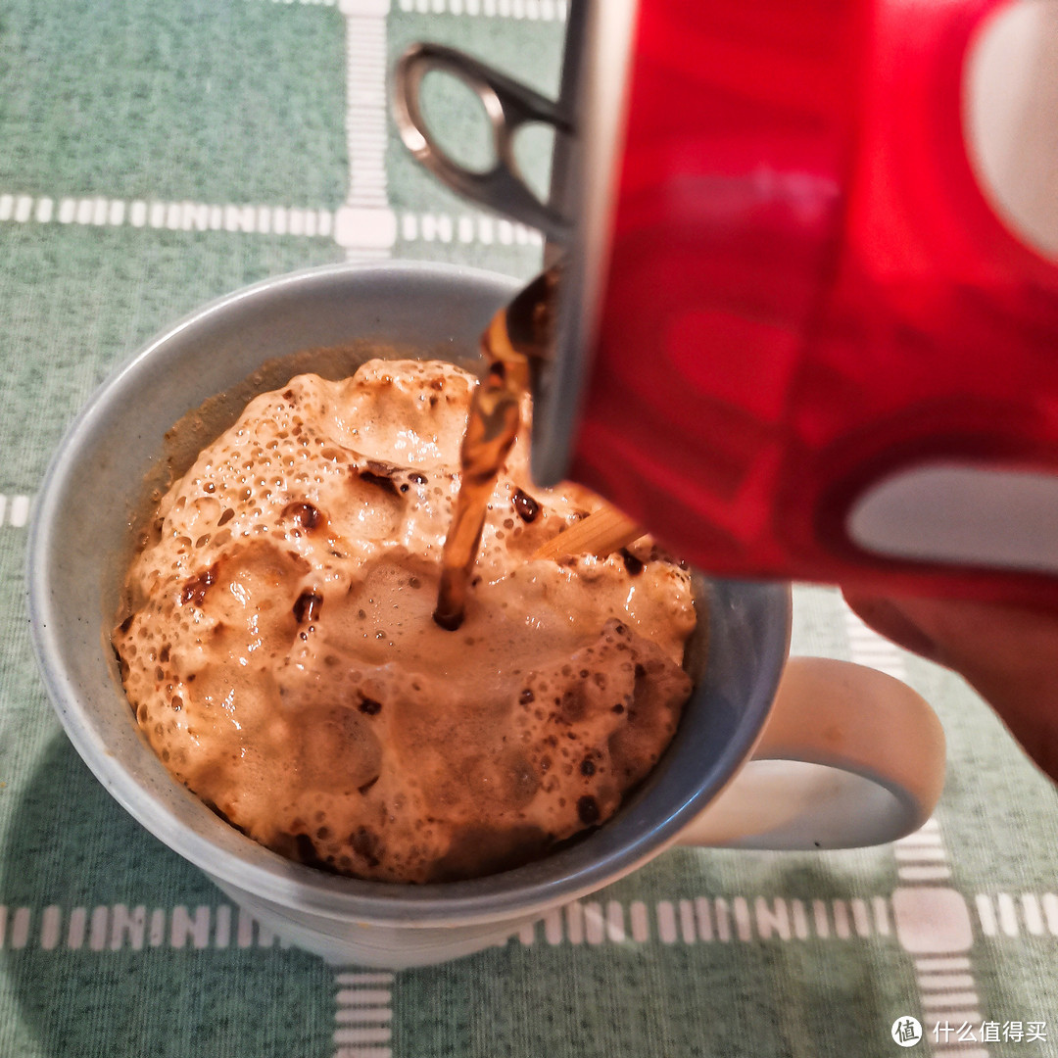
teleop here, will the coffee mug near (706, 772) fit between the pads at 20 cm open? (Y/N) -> Y
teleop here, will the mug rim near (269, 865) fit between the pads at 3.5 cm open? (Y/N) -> N
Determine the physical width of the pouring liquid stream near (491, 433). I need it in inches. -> Approximately 0.2 in
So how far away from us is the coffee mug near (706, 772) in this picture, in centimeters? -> Approximately 16.9 cm
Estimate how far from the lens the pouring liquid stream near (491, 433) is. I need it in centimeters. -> Approximately 16.5 cm
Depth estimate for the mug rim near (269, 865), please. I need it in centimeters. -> Approximately 16.1 cm
